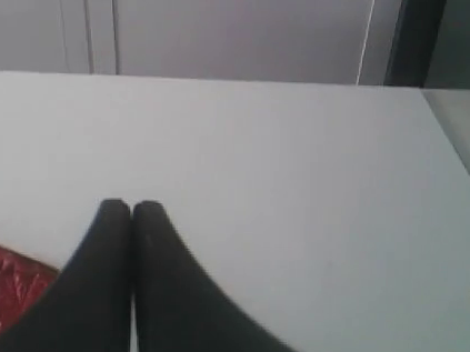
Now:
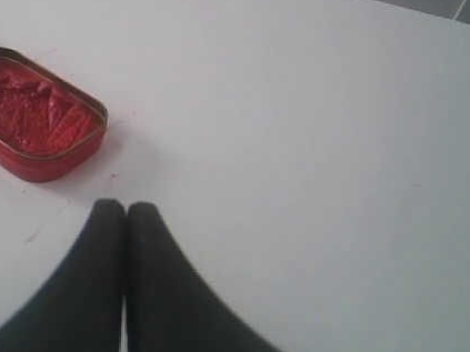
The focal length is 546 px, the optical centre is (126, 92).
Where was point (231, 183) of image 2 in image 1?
hidden
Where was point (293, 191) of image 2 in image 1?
hidden
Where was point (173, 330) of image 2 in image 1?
on the gripper
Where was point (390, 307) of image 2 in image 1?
out of view
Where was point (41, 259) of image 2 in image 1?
out of view
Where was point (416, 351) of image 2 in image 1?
out of view
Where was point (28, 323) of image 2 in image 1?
on the gripper
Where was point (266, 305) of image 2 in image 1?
out of view
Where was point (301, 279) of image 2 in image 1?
out of view
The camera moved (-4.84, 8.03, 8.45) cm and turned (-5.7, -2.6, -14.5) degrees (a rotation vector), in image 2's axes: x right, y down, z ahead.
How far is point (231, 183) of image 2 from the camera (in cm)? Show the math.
Same point in image 1: hidden, so can't triangulate
Estimated depth ≈ 38.5 cm
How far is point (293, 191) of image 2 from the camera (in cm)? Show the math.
Same point in image 1: hidden, so can't triangulate
Estimated depth ≈ 38.5 cm
